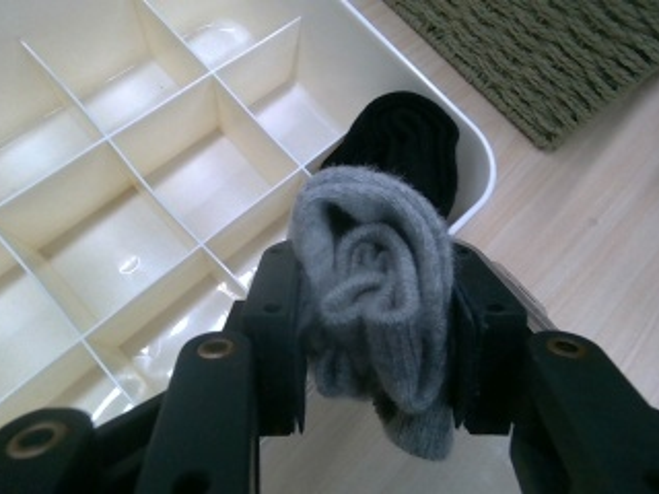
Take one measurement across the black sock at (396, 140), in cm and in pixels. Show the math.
Actual size ~ 4.9 cm
Edge pixels: (352, 124), (456, 164)
Size in pixels = sqrt((456 - 352)**2 + (164 - 124)**2) = 111 px
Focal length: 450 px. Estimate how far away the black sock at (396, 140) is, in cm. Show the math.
Depth = focal length * actual size / size in pixels = 450 * 4.9 / 111 = 19.9 cm
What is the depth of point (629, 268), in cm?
27.5
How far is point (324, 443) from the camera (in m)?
0.217
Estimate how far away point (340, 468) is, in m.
0.215
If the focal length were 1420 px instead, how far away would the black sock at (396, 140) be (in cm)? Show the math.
Depth = focal length * actual size / size in pixels = 1420 * 4.9 / 111 = 62.7 cm
